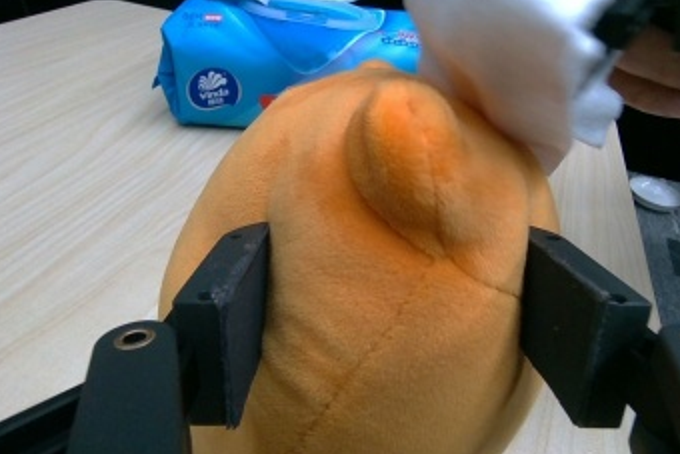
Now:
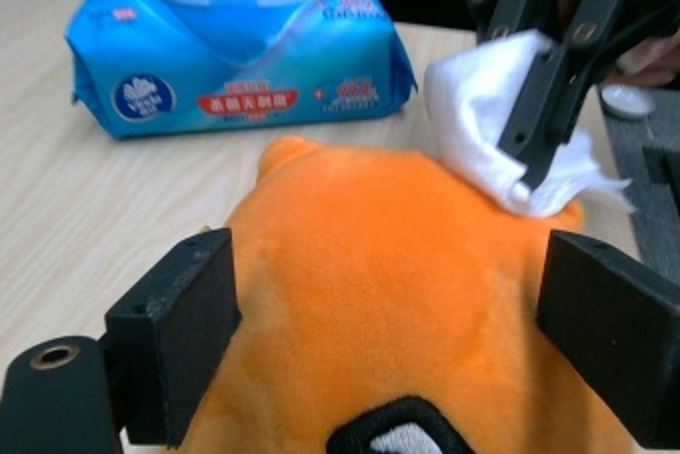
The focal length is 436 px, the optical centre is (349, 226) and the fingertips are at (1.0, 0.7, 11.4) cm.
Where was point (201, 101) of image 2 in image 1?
[262, 99]
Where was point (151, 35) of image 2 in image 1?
[232, 37]
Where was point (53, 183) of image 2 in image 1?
[119, 151]
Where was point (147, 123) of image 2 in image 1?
[211, 112]
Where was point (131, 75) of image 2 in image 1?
[208, 68]
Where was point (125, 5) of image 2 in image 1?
[214, 10]
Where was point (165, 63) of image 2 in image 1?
[239, 61]
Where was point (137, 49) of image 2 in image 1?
[218, 46]
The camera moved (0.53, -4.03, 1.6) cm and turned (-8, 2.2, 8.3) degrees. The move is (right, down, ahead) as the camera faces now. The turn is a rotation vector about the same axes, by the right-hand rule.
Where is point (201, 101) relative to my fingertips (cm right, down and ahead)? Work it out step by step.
Same point in image 1: (262, 99)
Lens distortion: small
Corrected for the turn = (262, 99) rotated by (8, -2.2, -8.3) degrees = (216, 45)
Disparity in y = 45 - 101 = -56 px
Pixels from centre = 45 - 226 = -181 px
Depth = (focal length * move down - pixels from centre * move ahead) / disparity = (436 * (-4.03) - (-181) * 1.6) / (-56) = (-1757.08 - (-289.6)) / (-56) = -1467.48 / (-56) = 26.2 cm
Right of the camera = (x - centre x) * depth / focal length = (201 - 349) * 26.2 / 436 = -8.9 cm
Down from the camera = (y - centre y) * depth / focal length = (101 - 226) * 26.2 / 436 = -7.5 cm
From the fingertips = (right, down, depth) - fingertips = (-8.9, -7.5, 26.2) - (1.0, 0.7, 11.4) = (-9.9, -8.2, 14.8) cm
Between the fingers? no
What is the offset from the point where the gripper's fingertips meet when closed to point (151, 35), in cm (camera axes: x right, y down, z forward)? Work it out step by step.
Same point in image 1: (232, 37)
Lens distortion: small
Corrected for the turn = (232, 37) rotated by (8, -2.2, -8.3) degrees = (172, -21)
Disparity in y = -21 - 35 = -56 px
Pixels from centre = -21 - 226 = -247 px
Depth = (focal length * move down - pixels from centre * move ahead) / disparity = (436 * (-4.03) - (-247) * 1.6) / (-56) = (-1757.08 - (-395.2)) / (-56) = -1361.88 / (-56) = 24.3 cm
Right of the camera ≈ -11.2 cm
Down from the camera ≈ -10.8 cm
From the fingertips = (right, down, depth) - fingertips = (-11.2, -10.8, 24.3) - (1.0, 0.7, 11.4) = (-12.2, -11.5, 12.9) cm
Between the fingers? no
